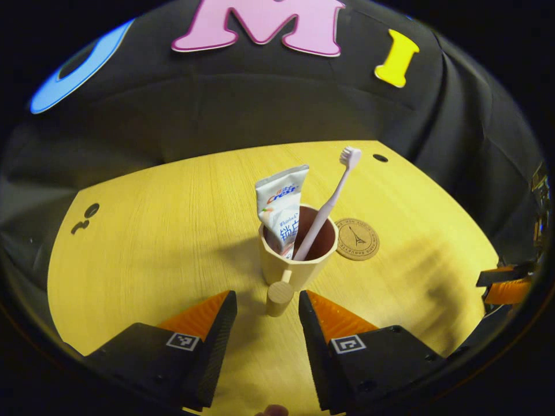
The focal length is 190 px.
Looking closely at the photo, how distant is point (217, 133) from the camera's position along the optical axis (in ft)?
1.288

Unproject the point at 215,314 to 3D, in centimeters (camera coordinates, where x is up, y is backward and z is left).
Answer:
(-8.0, -9.9, 4.1)

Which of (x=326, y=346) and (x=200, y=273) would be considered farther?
(x=200, y=273)

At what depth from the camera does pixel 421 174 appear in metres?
0.488

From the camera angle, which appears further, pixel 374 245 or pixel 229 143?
pixel 229 143

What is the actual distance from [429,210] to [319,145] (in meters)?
0.376

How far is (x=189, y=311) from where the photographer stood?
9.7 cm

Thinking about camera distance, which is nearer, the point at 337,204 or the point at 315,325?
the point at 315,325

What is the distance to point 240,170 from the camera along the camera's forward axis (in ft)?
1.326

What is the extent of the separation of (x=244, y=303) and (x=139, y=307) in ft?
0.484

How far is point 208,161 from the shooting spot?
1.395ft

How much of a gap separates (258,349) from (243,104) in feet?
1.578

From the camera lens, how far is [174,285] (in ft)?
0.642

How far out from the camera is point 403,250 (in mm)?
263

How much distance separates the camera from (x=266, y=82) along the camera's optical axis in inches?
12.16

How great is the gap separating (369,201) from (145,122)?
511 mm

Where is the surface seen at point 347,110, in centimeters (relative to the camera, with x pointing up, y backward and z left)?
(32.2, -44.0, -20.5)

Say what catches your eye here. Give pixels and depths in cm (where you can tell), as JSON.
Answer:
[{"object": "toothpaste", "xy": [281, 211], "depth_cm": 14.4}, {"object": "toothbrush", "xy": [327, 203]}, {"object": "cup", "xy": [307, 271], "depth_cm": 15.3}, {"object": "coaster", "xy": [357, 240], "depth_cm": 27.5}]
